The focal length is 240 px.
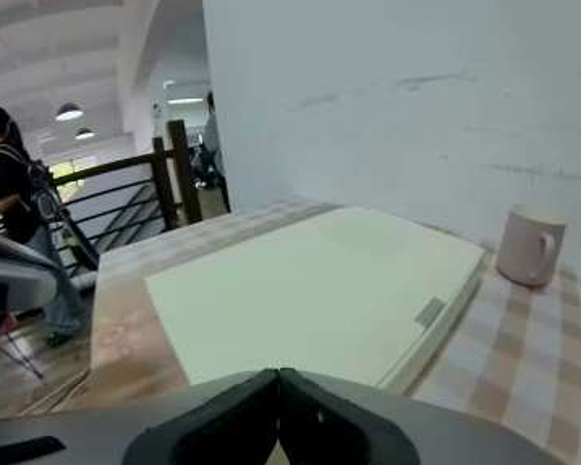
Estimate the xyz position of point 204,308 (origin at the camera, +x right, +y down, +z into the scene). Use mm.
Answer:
(-66, 58, 176)

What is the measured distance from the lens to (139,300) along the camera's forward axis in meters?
0.311

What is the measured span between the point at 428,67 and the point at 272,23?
53.7 centimetres

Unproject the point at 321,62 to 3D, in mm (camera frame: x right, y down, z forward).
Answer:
(83, -443, 574)

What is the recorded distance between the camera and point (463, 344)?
0.643 ft

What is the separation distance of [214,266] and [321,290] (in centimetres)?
11.7

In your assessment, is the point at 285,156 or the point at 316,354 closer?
the point at 316,354

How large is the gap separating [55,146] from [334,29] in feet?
20.561

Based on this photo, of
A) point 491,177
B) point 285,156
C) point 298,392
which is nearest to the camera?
point 298,392

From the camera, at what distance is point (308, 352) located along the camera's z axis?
5.52 inches

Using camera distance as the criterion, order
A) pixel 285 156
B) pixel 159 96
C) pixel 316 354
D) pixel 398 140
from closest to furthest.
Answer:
pixel 316 354, pixel 398 140, pixel 285 156, pixel 159 96

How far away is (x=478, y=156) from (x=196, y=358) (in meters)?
0.502

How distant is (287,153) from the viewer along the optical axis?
2.607 feet

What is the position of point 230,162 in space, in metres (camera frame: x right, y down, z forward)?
(-0.287, -0.341, 1.151)

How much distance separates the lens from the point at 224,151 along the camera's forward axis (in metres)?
1.172

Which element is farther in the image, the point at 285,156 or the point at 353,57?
the point at 285,156

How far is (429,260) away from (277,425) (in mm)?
220

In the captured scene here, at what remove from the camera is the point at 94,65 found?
3615 mm

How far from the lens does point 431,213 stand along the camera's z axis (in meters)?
0.471

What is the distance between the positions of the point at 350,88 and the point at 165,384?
25.56 inches

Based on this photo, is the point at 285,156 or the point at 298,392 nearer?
the point at 298,392

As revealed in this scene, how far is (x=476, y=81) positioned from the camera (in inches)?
12.97

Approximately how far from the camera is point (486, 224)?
0.385m
